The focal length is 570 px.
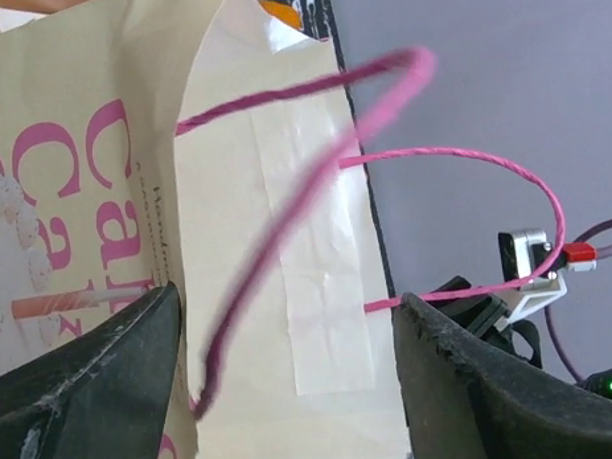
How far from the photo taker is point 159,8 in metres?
0.163

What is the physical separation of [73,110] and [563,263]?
1.077ft

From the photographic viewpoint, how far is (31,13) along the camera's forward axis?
0.388m

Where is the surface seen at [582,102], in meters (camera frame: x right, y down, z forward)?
(0.351, -0.161, 0.731)

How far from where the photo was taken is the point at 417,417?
4.70 inches

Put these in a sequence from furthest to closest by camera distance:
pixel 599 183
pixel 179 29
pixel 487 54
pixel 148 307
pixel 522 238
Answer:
pixel 487 54 → pixel 599 183 → pixel 522 238 → pixel 179 29 → pixel 148 307

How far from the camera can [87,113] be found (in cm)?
16.7

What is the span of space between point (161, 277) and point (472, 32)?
74.8 cm

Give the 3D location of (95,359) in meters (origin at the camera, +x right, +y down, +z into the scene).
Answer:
(-0.034, 0.021, 0.092)

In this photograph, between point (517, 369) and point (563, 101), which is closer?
point (517, 369)

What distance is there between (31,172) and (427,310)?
12.6 cm

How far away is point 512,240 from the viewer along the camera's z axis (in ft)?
1.317

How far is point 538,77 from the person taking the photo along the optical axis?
75.6cm

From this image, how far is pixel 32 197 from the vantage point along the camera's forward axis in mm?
173

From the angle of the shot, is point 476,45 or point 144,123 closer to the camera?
point 144,123

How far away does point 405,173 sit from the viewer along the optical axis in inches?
33.99

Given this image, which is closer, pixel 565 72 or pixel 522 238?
pixel 522 238

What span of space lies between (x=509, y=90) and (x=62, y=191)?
2.363 ft

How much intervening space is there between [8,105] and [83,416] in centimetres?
12.8

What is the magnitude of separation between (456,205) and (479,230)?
1.88 inches

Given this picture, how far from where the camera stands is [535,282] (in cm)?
38.9

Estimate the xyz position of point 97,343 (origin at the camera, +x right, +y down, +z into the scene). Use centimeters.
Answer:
(-3.7, 2.0, 10.1)

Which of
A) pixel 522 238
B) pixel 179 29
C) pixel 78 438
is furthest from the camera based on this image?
pixel 522 238
